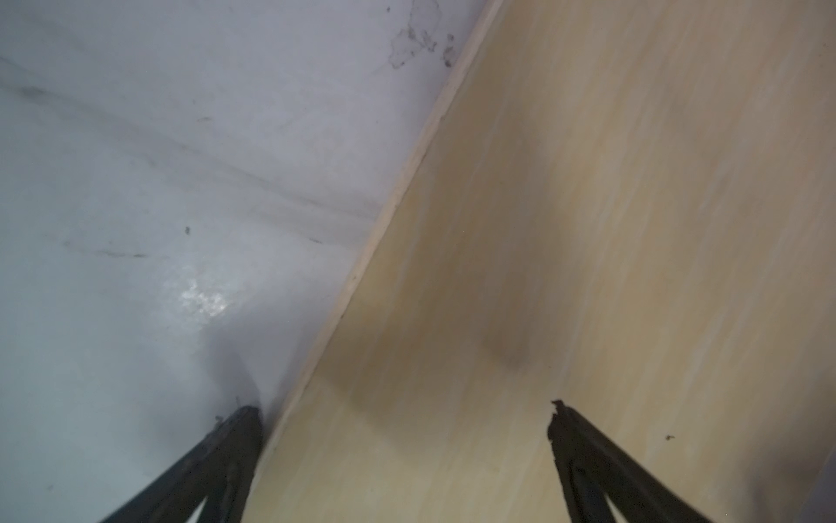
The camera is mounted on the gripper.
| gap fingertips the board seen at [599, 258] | 0.090 metres |
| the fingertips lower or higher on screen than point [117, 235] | lower |
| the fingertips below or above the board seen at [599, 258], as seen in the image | below |
